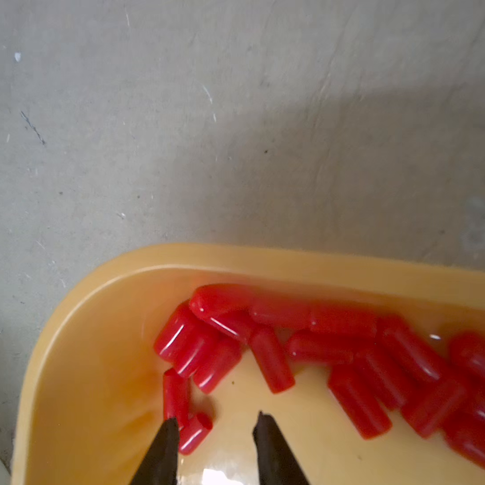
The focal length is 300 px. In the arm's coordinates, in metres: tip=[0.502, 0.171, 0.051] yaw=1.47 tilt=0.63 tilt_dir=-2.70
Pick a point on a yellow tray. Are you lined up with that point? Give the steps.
Yellow tray: pixel (387, 483)
Going straight down, the gripper lands at: (244, 401)
Error right in the picture ≈ 0.052 m
Error up in the picture ≈ -0.021 m
Picture right, in the arm's axes = (cos(yaw), sin(yaw)) = (cos(1.47), sin(1.47)) = (0.101, 0.995)
Picture up, in the arm's axes = (-sin(yaw), cos(yaw)) = (-0.995, 0.101)
Move = error right × picture right + error up × picture up = 0.052 × (0.101, 0.995) + (-0.021) × (-0.995, 0.101) = (0.026, 0.050) m
Goal = tip + move = (0.502, 0.171) + (0.026, 0.050) = (0.528, 0.221) m
Length of the move = √(0.026² + 0.050²) = 0.056 m
Lined up (within 0.02 m)? 0.056 ≥ 0.02, so no
